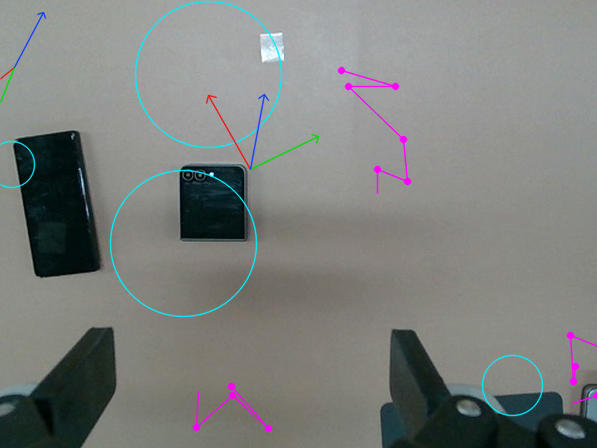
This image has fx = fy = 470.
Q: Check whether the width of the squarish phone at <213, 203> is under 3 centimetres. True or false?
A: false
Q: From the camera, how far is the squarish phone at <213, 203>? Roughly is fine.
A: ~51 centimetres
